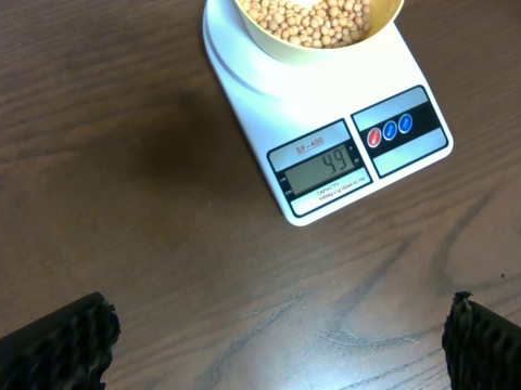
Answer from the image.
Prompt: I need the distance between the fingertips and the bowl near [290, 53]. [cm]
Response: Roughly 18.2 cm

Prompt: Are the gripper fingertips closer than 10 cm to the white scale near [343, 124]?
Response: No

